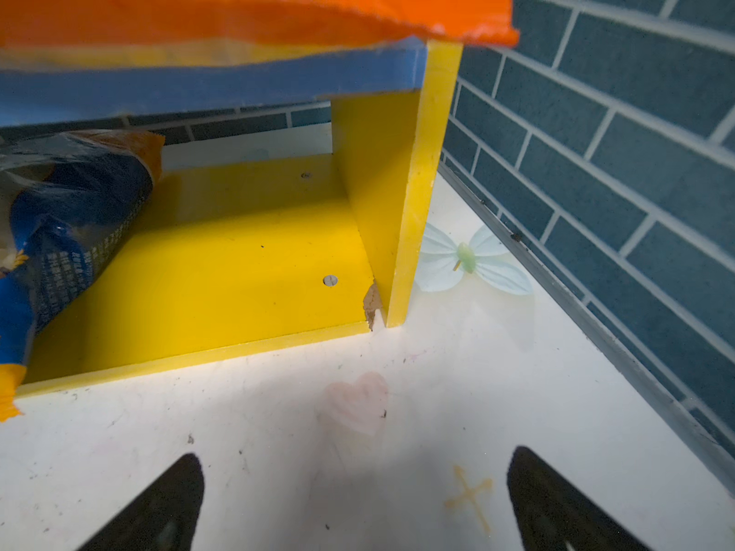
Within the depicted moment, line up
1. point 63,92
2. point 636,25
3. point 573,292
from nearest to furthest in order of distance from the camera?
point 63,92 < point 636,25 < point 573,292

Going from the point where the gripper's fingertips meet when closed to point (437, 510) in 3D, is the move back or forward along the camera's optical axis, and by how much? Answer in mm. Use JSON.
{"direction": "forward", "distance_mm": 49}

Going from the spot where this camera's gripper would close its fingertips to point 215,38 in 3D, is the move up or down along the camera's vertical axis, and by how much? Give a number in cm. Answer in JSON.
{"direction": "up", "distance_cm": 10.2}

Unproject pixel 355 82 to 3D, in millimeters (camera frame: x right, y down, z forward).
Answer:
(-4, -57, 101)

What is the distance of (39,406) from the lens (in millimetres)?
157

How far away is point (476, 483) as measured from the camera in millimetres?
150

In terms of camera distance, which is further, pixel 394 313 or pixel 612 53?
pixel 612 53

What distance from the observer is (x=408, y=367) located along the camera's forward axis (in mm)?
188

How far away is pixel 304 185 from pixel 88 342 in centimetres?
19.2

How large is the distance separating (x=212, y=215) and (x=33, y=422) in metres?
0.162

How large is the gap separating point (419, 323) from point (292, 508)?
12.1 cm

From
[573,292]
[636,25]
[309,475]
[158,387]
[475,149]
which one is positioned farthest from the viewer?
[475,149]

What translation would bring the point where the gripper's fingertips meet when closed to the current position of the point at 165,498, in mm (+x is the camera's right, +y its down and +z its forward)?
(-40, -6, -26)

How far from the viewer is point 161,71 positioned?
0.279ft

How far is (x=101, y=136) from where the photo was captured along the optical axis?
243 mm

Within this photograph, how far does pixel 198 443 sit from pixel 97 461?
4.8 centimetres

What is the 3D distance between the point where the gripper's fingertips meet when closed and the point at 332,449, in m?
0.070

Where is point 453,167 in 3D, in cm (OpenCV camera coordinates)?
(11.5, -13.5, 43.0)

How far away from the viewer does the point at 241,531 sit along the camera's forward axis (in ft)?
0.425

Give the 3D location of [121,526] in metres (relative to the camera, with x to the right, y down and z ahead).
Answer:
(-0.051, 0.048, 0.059)

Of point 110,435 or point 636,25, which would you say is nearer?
point 110,435

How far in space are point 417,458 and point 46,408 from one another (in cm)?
20.1

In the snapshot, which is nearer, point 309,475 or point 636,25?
point 309,475

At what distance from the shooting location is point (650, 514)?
14.8cm

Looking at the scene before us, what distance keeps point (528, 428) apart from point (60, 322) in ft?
0.918

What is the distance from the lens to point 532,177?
0.313 m

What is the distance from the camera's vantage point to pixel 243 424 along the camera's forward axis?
0.159 metres
